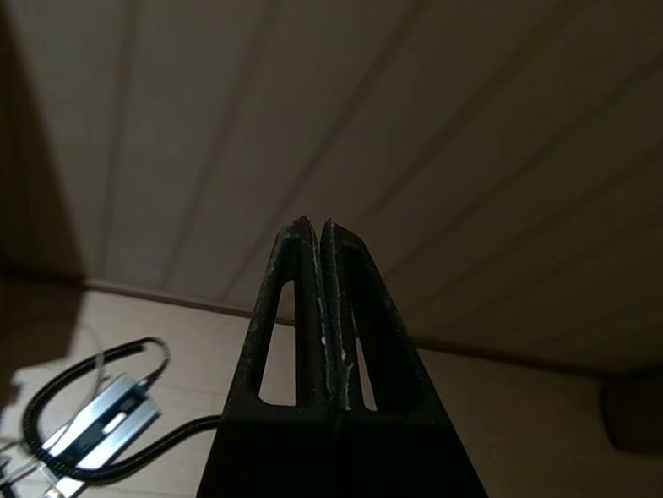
So how far is the spot at pixel <480, 303> from the spot at pixel <625, 380>?
Options: 0.207 m | 0.605 m | 0.423 m | 0.296 m

0.605 m

How far from the camera would you say the spot at pixel <489, 136> is?
Options: 0.329 m | 0.591 m

0.591 m

What's the extra depth of the spot at pixel <625, 380> beyond the spot at pixel <114, 163>?
Options: 1.764 m | 1.101 m | 0.687 m

0.687 m

